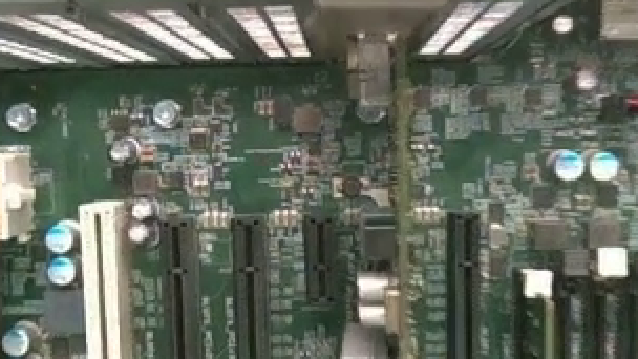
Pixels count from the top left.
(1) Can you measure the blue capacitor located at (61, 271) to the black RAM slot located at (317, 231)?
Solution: roughly 73 mm
